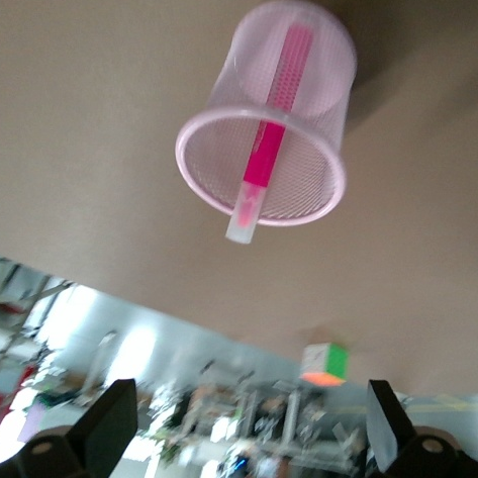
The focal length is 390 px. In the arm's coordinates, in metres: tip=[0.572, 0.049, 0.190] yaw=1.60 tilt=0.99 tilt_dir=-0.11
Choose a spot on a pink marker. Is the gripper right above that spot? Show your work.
Pink marker: at (294, 53)
Going straight down, the gripper lands at: (319, 82)
Gap right in the picture ≈ -0.011 m
Gap up in the picture ≈ 0.050 m
Picture right, in the arm's axes = (cos(yaw), sin(yaw)) = (cos(1.60), sin(1.60)) = (-0.029, 1.000)
Picture up, in the arm's axes = (-sin(yaw), cos(yaw)) = (-1.000, -0.029)
Move = gap right × picture right + gap up × picture up = -0.011 × (-0.029, 1.000) + 0.050 × (-1.000, -0.029) = (-0.050, -0.012) m
Target = tip + move = (0.572, 0.049) + (-0.050, -0.012) = (0.522, 0.037) m
Distance to move = √((-0.050)² + (-0.012)²) = 0.051 m
Lined up (within 0.02 m)? 0.051 ≥ 0.02, so no
